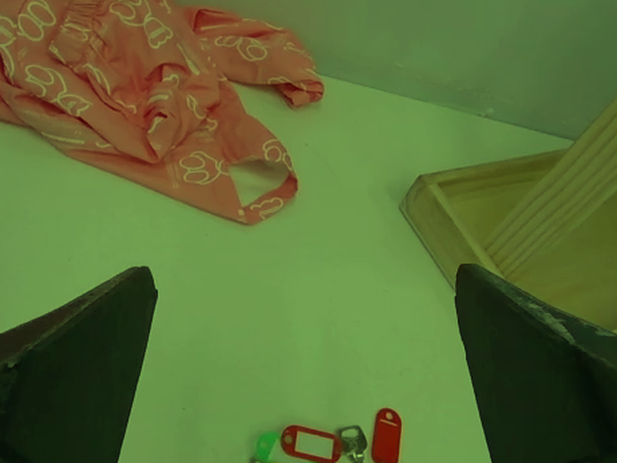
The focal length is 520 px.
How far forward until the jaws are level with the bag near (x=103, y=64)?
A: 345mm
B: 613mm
A: 345mm

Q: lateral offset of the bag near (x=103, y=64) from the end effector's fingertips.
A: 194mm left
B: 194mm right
A: 194mm left

